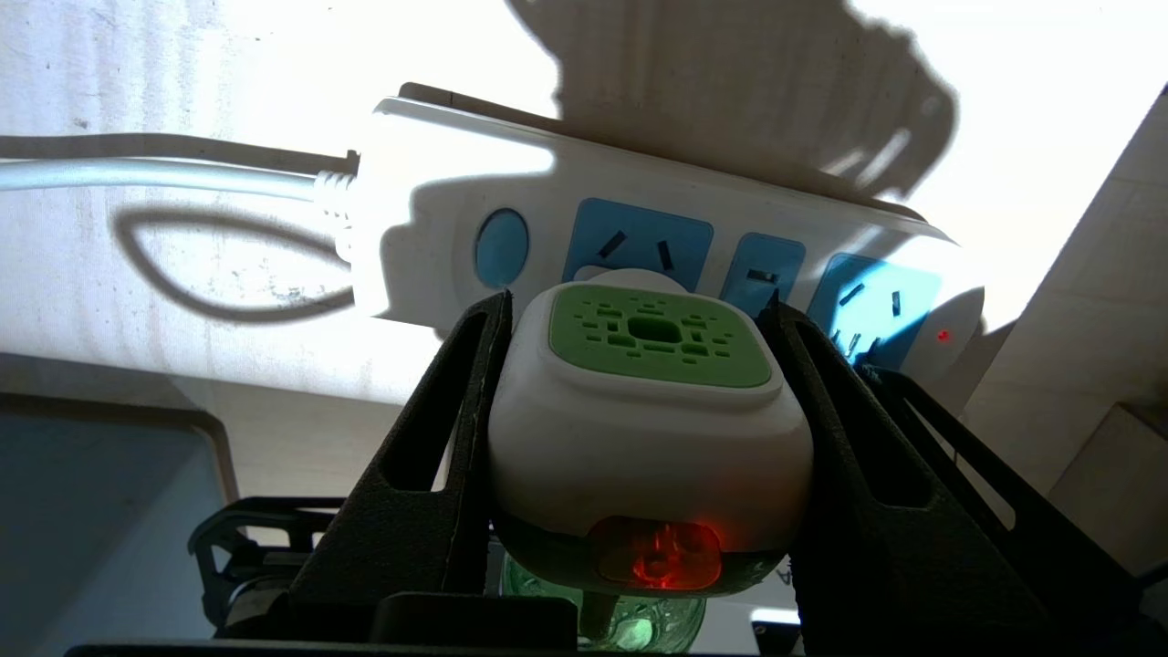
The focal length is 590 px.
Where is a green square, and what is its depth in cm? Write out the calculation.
Location: (626, 331)
Edges: (550, 323), (760, 348)
Span in pixels = √((760 - 550)² + (348 - 323)²) = 211 px
Physical span ≈ 3.2 cm
Depth = focal length · physical span / span in pixels = 590 · 3.2 / 211 = 8.9 cm
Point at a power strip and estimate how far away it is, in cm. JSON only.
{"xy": [496, 206], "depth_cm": 15.0}
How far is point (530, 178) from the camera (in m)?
0.146
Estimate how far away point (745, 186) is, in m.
0.150
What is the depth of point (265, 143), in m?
0.154
